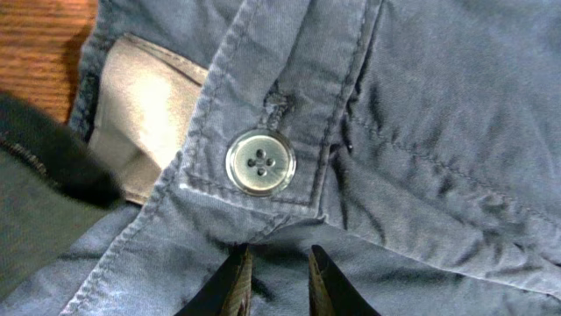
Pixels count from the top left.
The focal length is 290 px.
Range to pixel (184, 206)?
Pixel (184, 206) is at a depth of 3.5 inches.

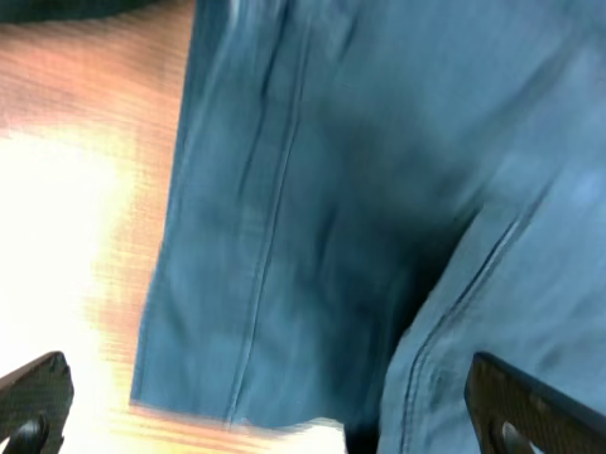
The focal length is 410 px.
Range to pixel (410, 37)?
Pixel (410, 37) is at a depth of 7.1 inches.

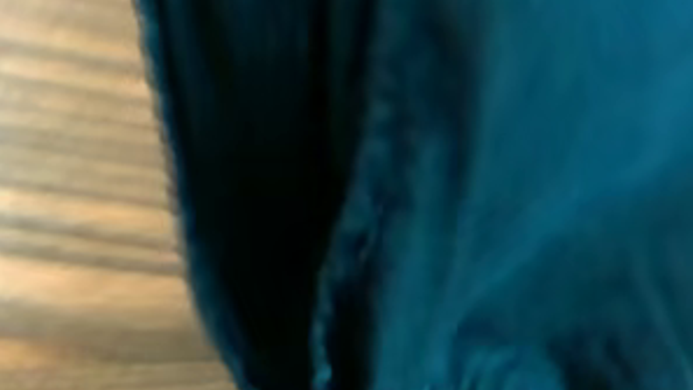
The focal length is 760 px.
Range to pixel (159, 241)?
Pixel (159, 241) is at a depth of 9.1 inches.

